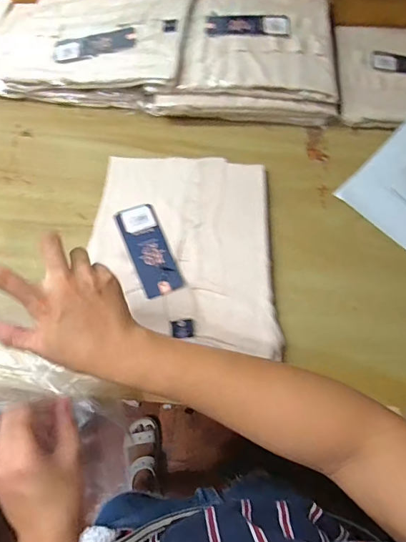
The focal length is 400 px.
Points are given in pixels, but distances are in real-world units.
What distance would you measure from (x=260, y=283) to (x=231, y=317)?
0.05 metres

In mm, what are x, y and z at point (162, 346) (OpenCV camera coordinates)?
(-31, 58, 310)

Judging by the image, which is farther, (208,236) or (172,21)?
(172,21)

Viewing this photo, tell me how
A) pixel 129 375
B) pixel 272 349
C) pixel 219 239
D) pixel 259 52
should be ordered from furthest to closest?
1. pixel 259 52
2. pixel 219 239
3. pixel 272 349
4. pixel 129 375

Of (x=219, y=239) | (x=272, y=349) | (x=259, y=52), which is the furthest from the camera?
(x=259, y=52)

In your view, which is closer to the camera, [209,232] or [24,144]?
[209,232]

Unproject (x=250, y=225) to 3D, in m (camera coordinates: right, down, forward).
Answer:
(0.058, -0.055, 0.484)

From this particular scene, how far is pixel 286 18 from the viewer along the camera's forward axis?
57.1 cm

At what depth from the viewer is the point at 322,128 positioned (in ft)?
1.91

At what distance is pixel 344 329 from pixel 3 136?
0.53 m

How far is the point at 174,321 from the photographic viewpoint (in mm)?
436

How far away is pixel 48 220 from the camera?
509 mm

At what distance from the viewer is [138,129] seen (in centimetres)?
57.3

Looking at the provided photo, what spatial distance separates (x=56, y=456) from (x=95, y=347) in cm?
9.2

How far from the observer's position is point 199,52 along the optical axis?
54.3cm

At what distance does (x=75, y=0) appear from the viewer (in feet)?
2.02

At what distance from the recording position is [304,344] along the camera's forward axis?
17.55 inches

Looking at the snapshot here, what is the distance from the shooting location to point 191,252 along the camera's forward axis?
0.47m

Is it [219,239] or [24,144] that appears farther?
[24,144]

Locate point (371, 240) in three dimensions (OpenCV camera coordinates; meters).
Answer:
(0.214, -0.039, 0.510)

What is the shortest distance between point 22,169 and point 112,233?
180 mm

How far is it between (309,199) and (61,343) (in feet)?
1.23

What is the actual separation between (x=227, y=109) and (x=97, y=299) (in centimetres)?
36.1
